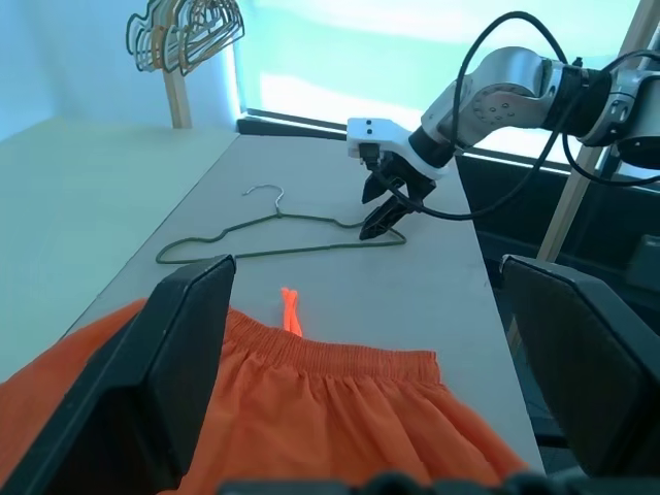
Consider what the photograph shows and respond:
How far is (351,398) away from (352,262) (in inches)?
7.31

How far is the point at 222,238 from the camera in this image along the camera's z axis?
481mm

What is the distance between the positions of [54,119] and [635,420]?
3.340 ft

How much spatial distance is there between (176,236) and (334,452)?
328mm

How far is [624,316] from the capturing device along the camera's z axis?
0.225ft

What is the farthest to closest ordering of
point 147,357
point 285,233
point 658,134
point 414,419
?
point 285,233 → point 658,134 → point 414,419 → point 147,357

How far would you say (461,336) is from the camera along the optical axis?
358 mm

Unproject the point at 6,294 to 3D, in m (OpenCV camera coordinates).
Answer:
(-0.321, 0.047, 0.396)

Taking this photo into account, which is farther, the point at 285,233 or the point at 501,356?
the point at 285,233

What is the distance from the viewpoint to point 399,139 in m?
0.435

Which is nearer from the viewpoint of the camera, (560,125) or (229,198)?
(560,125)

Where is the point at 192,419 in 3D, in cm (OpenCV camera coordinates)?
(-2.6, 3.2, 7.5)

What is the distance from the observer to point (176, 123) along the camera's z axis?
31.13 inches

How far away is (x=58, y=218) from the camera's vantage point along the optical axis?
0.514 m

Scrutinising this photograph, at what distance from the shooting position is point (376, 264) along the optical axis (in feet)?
1.456

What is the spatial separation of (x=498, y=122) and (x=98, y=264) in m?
0.437

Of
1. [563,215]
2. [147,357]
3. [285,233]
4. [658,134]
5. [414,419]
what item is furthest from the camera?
[563,215]

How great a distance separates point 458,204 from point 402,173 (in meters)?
0.143

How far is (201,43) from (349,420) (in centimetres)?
66.6

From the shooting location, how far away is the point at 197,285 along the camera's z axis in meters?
0.081

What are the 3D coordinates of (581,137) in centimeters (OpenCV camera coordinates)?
(23.7, -10.4, 37.9)

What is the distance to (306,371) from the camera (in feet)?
1.015

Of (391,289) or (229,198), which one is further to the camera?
(229,198)
